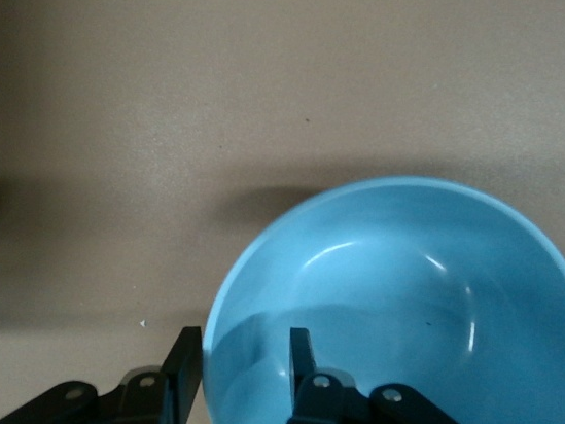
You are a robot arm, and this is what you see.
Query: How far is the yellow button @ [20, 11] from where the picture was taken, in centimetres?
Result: I'd need a view that shows the yellow button, and this one doesn't.
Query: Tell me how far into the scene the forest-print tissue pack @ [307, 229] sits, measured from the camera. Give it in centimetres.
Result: I can't tell, because I don't see any forest-print tissue pack.
